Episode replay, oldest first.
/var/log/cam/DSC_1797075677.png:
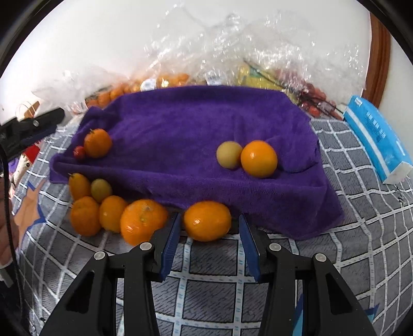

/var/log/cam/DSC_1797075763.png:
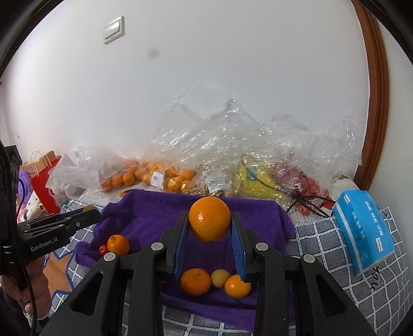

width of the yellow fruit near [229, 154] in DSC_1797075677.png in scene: 24 mm
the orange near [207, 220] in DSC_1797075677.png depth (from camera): 108 mm
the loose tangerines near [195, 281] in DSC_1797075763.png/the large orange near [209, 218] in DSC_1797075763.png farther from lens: the loose tangerines
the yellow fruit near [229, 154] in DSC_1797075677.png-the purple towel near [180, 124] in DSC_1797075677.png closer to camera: the yellow fruit
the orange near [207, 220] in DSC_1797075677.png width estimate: 35 mm
